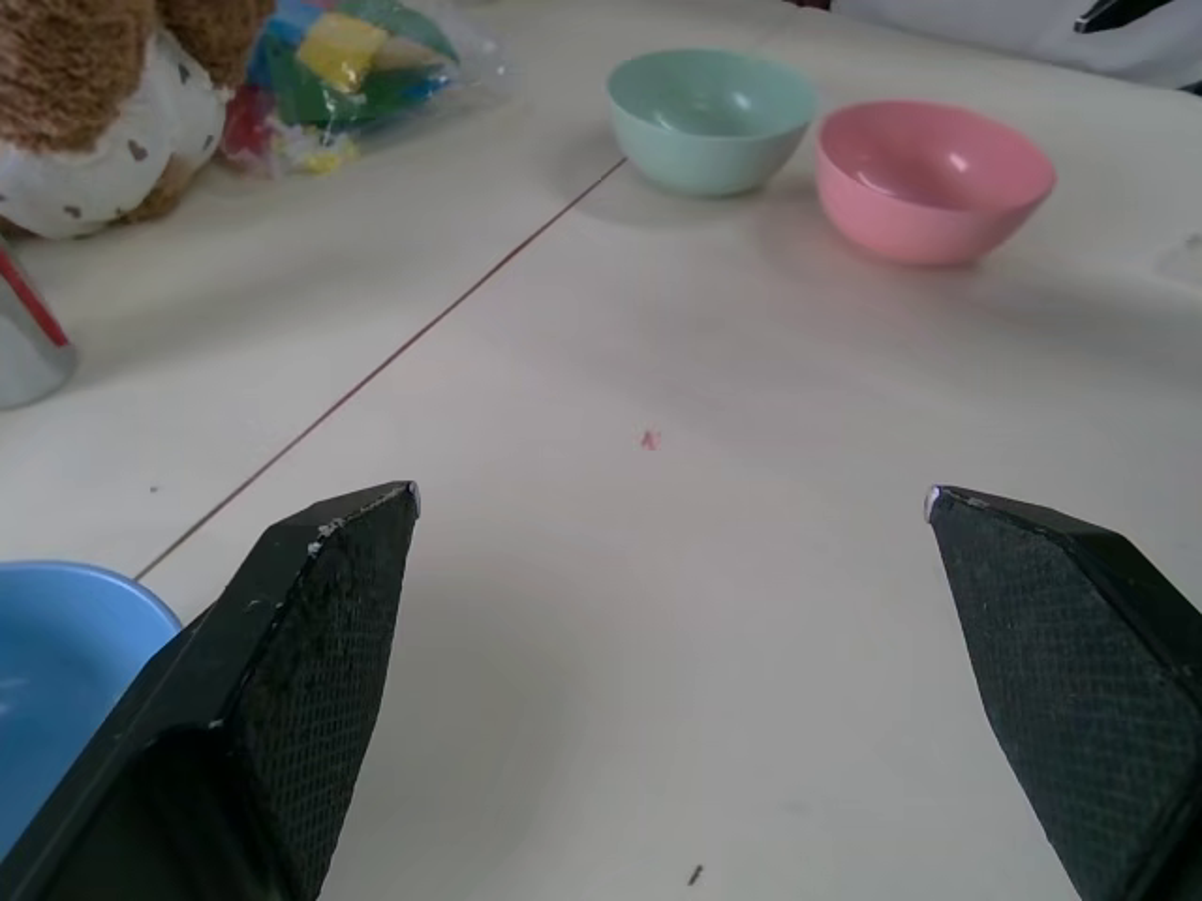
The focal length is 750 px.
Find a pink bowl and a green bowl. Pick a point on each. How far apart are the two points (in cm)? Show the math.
Pink bowl: at (928, 183), depth: about 42.5 cm
Green bowl: at (707, 121), depth: about 46.3 cm
Offset across the image: about 13.4 cm
Depth offset = 46.3 - 42.5 = 3.8 cm
Straight-line distance = sqrt(offset across the image^2 + depth offset^2) = sqrt(13.4^2 + 3.8^2) = 13.9 cm
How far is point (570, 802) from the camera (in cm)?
20.8
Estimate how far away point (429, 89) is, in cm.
46.5
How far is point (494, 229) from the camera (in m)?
0.409
